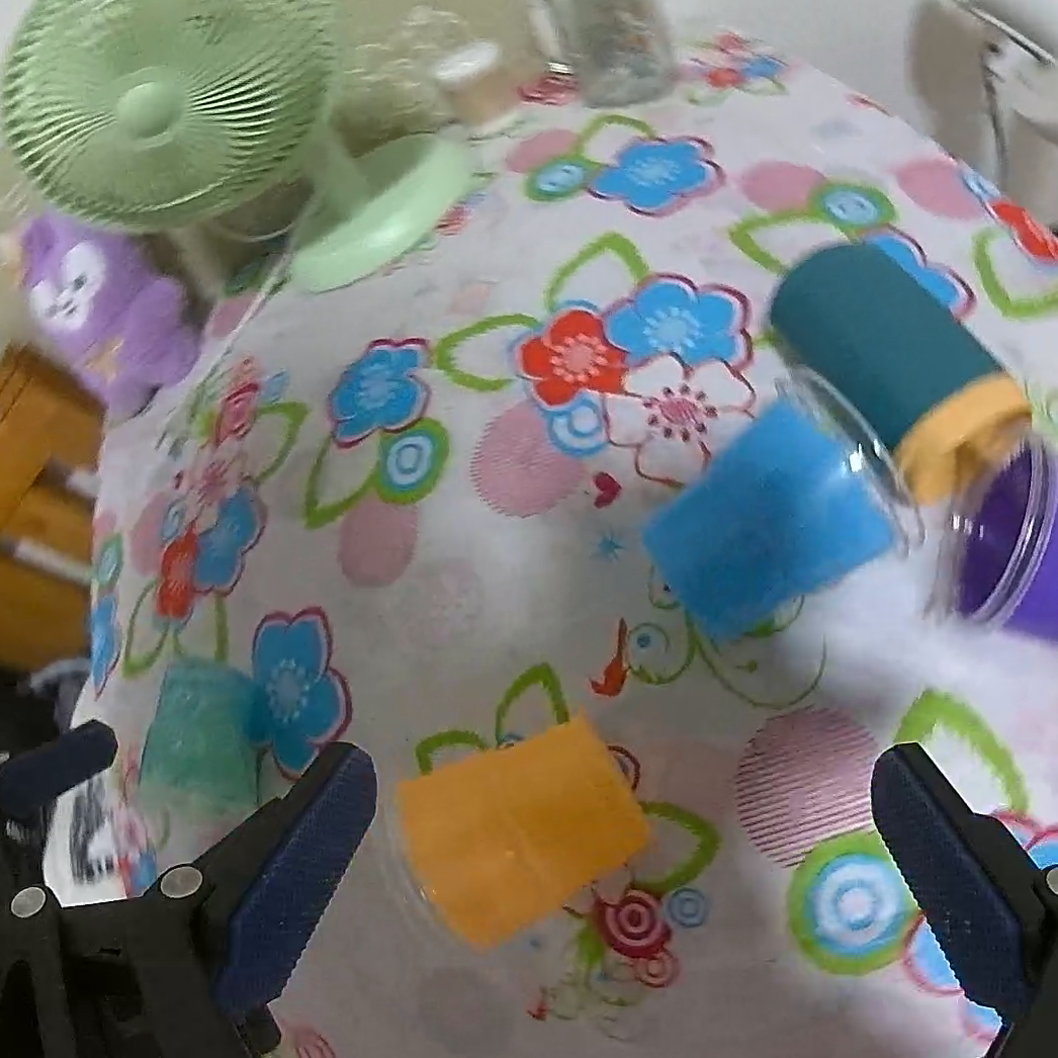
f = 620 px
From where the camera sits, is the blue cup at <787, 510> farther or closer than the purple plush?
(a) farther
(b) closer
(b)

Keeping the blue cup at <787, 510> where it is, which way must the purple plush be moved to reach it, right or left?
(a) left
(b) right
(b)

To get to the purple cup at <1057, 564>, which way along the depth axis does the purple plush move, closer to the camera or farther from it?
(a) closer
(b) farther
(a)

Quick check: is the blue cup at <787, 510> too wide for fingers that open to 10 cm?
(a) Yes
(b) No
(b)

